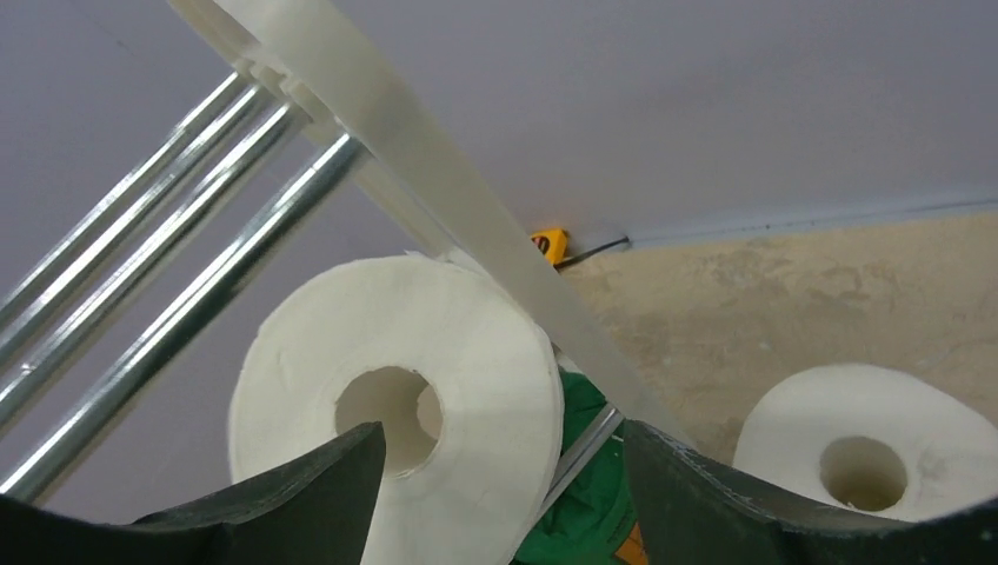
The distance from the camera to the roll seen at (397, 344) is 6.6 in.
